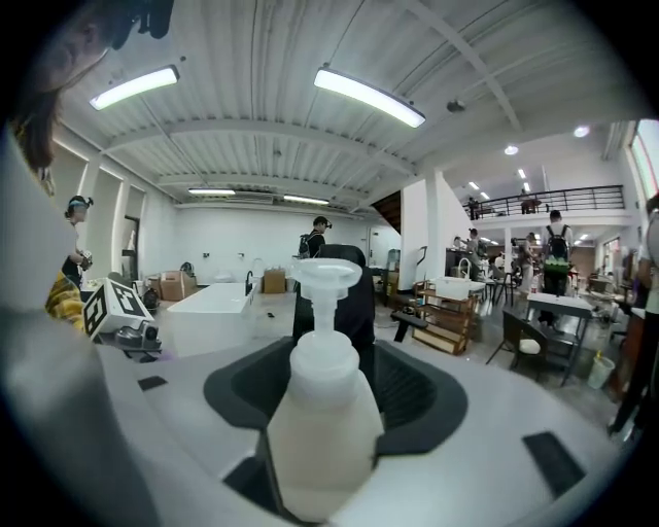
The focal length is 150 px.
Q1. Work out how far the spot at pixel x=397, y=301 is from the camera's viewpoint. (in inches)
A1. 119.0

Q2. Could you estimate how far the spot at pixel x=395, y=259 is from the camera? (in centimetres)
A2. 445.3

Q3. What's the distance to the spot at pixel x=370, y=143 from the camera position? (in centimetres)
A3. 213.2

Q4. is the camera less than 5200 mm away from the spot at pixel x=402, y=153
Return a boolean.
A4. True

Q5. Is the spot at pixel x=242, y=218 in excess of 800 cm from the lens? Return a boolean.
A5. False

